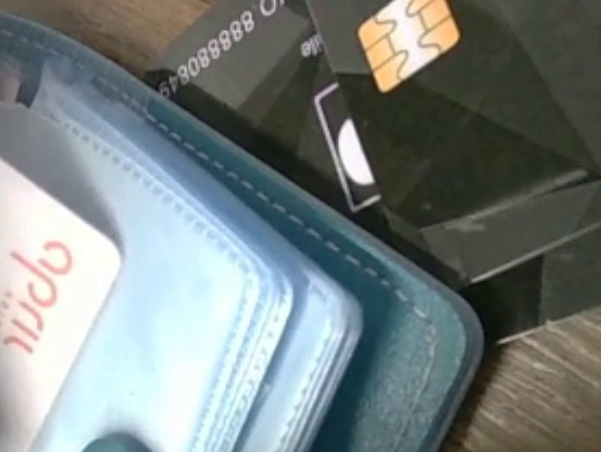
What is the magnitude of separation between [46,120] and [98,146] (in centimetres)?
1.1

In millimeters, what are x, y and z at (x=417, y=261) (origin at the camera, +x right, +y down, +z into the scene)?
(13, 4, 93)

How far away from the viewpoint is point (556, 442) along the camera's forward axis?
3.28 inches

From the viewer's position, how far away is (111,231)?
0.349ft

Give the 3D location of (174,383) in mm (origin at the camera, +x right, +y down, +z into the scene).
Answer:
(-15, 19, 99)

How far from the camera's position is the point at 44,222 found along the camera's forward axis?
11.0 centimetres

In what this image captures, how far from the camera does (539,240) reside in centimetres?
8.3

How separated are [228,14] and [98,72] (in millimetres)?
21

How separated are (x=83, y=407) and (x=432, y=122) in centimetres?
5.9

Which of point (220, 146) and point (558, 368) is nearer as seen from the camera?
point (558, 368)

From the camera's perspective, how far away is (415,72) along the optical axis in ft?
0.303

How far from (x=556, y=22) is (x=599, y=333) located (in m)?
0.029

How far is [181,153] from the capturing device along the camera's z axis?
108 mm

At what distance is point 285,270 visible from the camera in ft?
0.296

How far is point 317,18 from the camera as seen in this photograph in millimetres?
102

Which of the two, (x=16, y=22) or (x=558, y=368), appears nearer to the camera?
(x=558, y=368)

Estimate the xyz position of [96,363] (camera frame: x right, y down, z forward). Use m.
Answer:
(-0.027, 0.018, 0.109)

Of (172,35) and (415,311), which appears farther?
(172,35)

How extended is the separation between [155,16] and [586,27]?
0.064 meters

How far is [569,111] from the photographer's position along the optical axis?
81 millimetres

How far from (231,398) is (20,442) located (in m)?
0.043
